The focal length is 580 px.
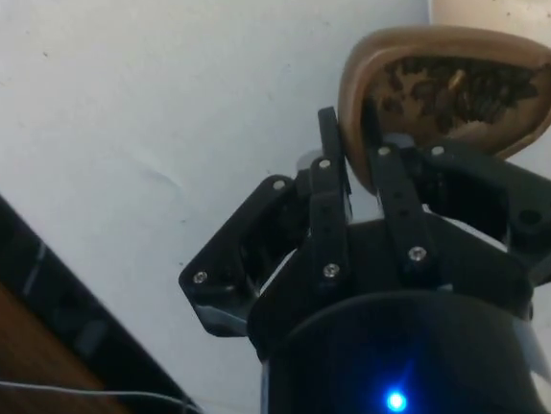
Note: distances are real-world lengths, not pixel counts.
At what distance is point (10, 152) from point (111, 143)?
4.62 inches

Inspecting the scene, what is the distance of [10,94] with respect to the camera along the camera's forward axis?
514mm

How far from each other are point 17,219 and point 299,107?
1.178 feet

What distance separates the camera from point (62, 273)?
72.2 cm

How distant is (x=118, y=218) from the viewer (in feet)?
1.902

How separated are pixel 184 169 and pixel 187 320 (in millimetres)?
216

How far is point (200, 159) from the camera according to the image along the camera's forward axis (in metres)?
0.500

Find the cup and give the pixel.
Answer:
(448, 84)

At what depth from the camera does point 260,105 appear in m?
0.448

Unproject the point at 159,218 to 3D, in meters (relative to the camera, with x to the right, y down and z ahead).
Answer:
(-0.111, 0.011, 0.562)

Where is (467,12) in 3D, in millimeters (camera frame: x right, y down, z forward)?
(111, -112, 341)

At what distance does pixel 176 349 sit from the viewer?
700mm

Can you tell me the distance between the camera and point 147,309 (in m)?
0.665

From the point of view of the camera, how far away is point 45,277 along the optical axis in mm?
781

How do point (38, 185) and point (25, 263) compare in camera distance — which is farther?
point (25, 263)

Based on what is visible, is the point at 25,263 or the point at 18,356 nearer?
the point at 25,263

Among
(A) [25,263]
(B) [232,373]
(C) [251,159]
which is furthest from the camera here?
(A) [25,263]

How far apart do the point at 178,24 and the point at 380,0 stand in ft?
0.479
